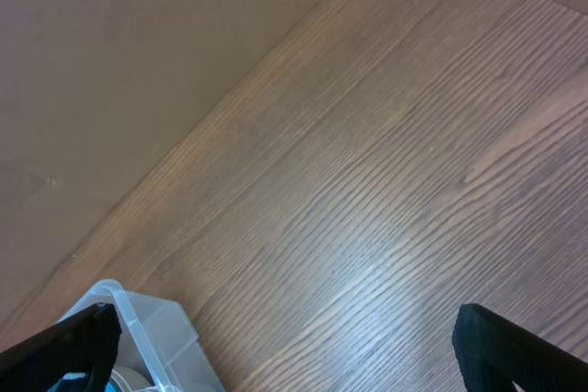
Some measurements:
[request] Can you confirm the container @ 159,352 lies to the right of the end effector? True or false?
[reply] false
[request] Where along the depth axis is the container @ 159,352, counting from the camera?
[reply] approx. 384 mm
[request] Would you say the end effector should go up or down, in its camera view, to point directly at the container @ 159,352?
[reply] down
